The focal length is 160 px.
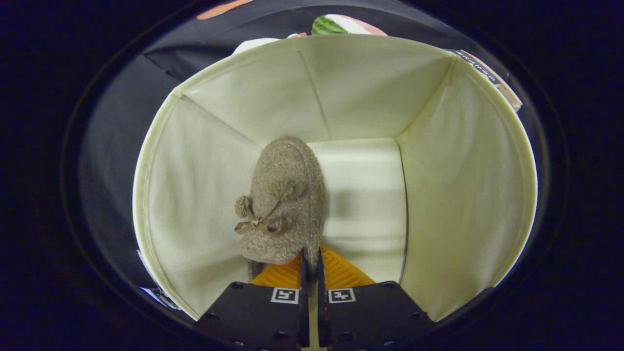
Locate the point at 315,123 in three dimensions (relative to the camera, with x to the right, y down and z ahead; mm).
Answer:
(-1, -62, 149)

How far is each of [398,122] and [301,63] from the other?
0.11 m

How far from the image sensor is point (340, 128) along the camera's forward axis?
0.525 ft

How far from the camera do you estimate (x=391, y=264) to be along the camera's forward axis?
0.472 ft

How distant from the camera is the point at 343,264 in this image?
0.10 m

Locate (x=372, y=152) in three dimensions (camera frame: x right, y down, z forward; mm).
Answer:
(69, -36, 183)

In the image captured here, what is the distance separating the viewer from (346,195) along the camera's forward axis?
17.6 centimetres

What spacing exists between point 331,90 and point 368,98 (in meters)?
0.03

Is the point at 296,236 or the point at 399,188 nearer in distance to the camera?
the point at 296,236

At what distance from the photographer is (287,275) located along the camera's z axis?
0.280 feet

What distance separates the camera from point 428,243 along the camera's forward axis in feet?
0.34

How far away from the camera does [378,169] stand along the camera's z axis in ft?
0.58

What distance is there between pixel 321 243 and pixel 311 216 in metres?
0.06

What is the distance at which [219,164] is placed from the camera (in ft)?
0.40

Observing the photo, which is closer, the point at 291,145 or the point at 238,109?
the point at 238,109

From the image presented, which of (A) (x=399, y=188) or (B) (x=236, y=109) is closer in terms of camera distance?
(B) (x=236, y=109)

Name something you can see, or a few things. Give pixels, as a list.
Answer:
- fuzzy shoe (285, 202)
- storage box (468, 194)

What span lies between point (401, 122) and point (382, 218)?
0.400 feet
